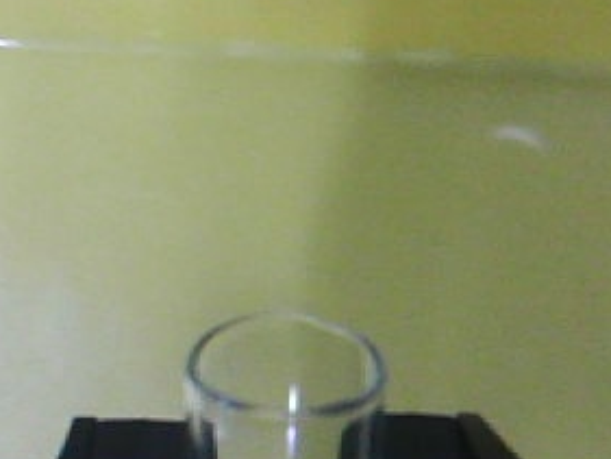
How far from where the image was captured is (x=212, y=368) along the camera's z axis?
0.125 meters

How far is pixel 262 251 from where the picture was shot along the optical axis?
0.195m

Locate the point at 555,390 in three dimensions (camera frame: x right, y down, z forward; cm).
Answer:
(4.0, 2.6, 17.5)

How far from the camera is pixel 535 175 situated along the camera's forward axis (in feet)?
0.585

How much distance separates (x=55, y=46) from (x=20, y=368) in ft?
0.213

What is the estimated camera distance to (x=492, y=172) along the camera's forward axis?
7.12 inches

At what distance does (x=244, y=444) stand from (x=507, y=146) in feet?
0.284

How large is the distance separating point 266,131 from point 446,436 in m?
0.095

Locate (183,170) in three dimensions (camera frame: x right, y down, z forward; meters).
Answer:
(-0.023, -0.011, 0.202)

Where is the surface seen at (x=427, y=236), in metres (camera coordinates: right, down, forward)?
(0.021, 0.001, 0.184)

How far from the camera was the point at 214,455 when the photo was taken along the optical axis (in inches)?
4.23

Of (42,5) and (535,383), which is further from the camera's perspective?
(42,5)

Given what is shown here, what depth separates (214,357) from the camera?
136 millimetres

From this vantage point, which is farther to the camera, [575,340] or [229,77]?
[229,77]

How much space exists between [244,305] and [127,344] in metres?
0.026

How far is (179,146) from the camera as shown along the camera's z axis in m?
0.203

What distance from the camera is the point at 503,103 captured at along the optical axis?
0.592ft

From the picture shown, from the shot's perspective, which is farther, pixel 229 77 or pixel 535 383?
pixel 229 77

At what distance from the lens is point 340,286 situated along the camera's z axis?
0.620ft

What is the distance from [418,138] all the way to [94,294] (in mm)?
70

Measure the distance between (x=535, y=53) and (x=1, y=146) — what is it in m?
0.109
